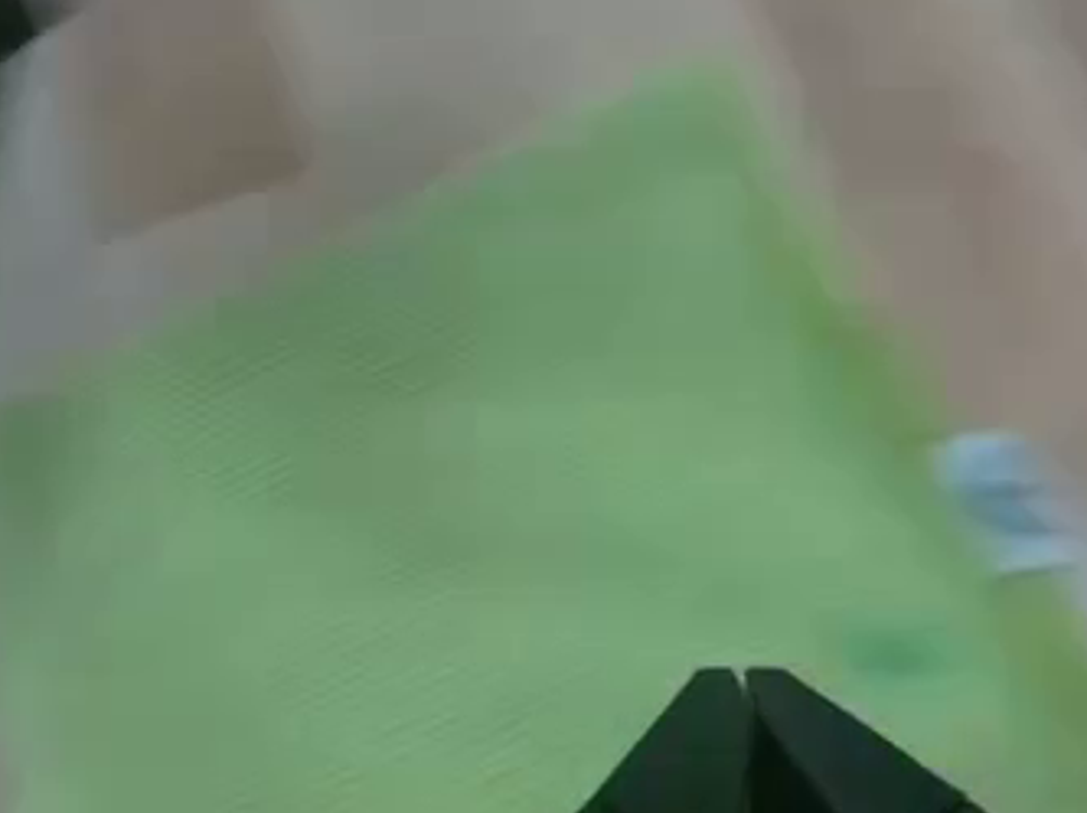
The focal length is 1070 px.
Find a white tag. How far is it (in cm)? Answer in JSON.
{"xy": [993, 481], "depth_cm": 16.0}
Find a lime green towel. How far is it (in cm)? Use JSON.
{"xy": [507, 471], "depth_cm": 17.2}
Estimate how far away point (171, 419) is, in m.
0.185
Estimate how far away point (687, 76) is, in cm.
19.3
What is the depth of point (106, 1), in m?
0.220
